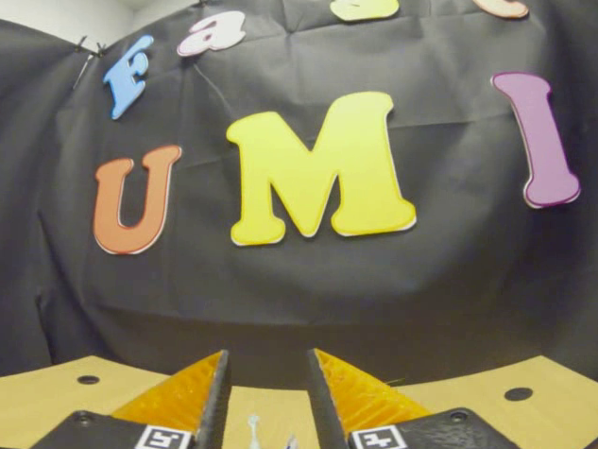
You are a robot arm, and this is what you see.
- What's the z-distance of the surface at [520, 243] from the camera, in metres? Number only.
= 0.444
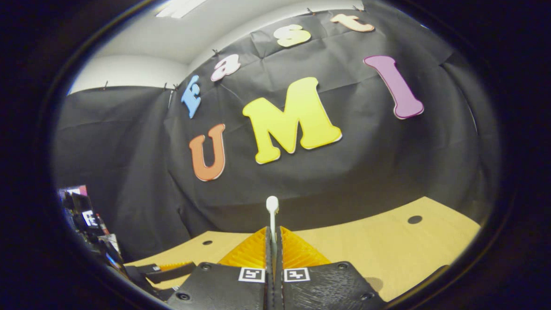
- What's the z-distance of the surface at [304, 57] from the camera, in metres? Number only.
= 0.568
